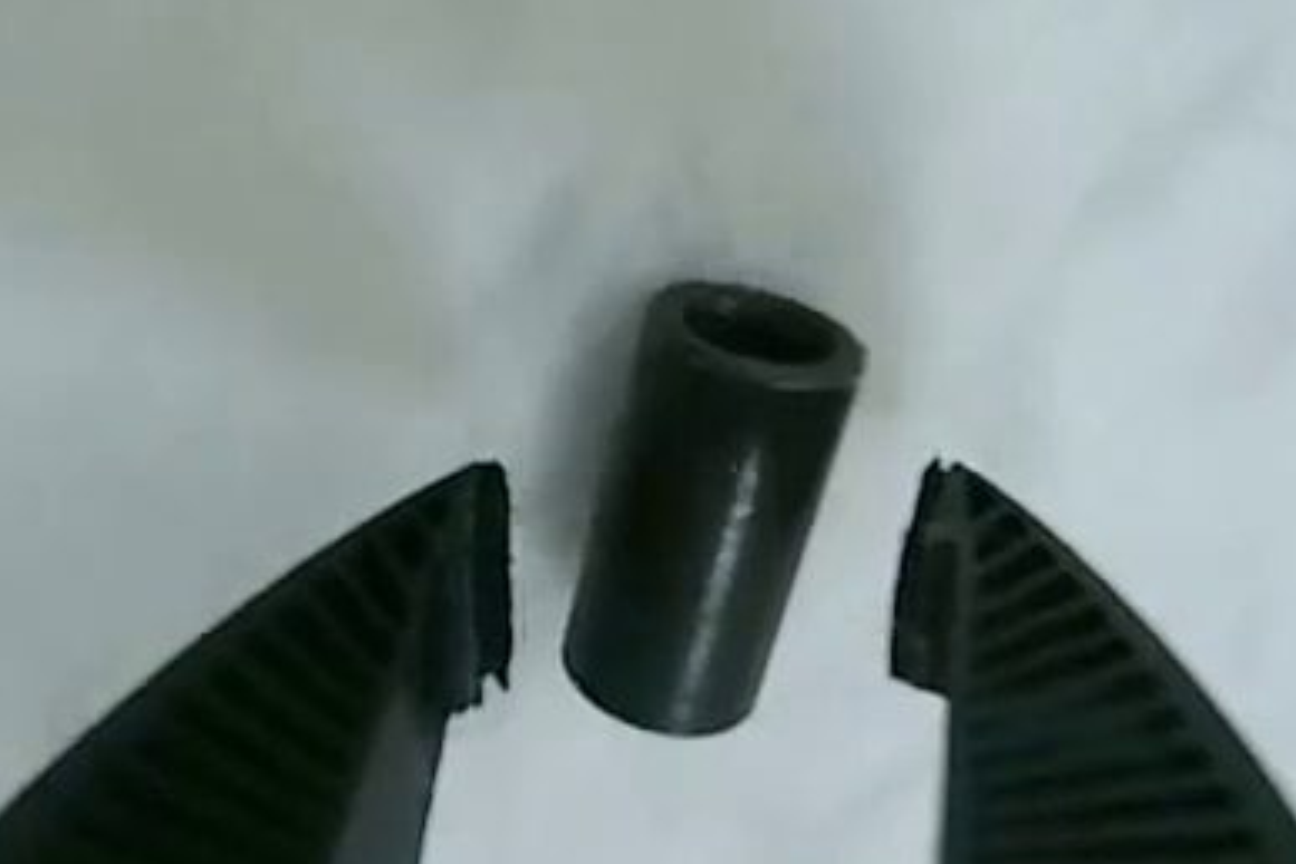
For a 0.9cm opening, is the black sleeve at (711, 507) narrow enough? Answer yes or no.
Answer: no
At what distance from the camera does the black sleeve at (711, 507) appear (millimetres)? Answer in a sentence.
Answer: Along the camera's viewing axis, the black sleeve at (711, 507) is 129mm out.
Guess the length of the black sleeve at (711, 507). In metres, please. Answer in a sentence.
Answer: The maximum extent of the black sleeve at (711, 507) is roughly 0.041m.
